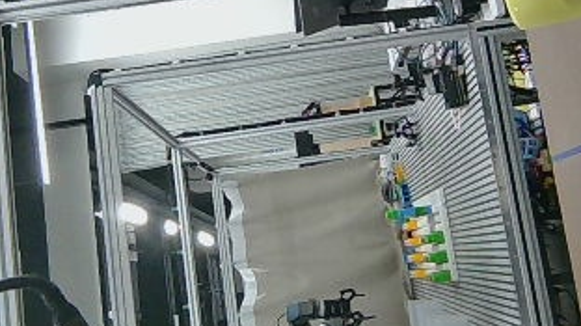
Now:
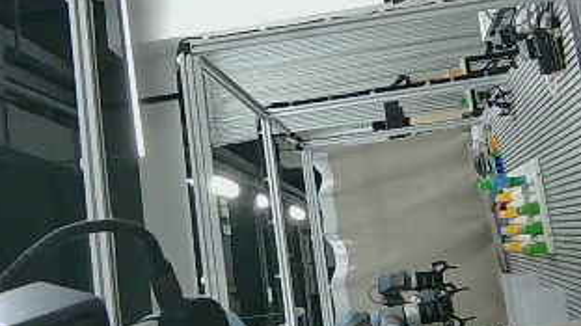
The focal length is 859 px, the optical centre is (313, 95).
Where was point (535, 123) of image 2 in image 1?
[440, 155]
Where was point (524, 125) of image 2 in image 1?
[430, 156]
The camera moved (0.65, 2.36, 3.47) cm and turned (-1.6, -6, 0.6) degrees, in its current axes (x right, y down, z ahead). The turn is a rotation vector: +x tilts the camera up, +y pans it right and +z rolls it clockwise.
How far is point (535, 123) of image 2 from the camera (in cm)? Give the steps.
Same point in image 1: (440, 155)
Lens distortion: small
Without the rotation = (440, 155) rotated by (1.6, 6, -0.6) degrees = (534, 130)
Parallax in y = 130 - 123 = 7 px, too small to triangulate
Estimated depth ≈ 272.3 cm
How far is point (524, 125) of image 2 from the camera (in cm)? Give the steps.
Same point in image 1: (430, 156)
Lens distortion: small
Without the rotation = (430, 156) rotated by (1.6, 6, -0.6) degrees = (524, 131)
Parallax in y = 131 - 125 = 6 px, too small to triangulate
Estimated depth ≈ 293.6 cm
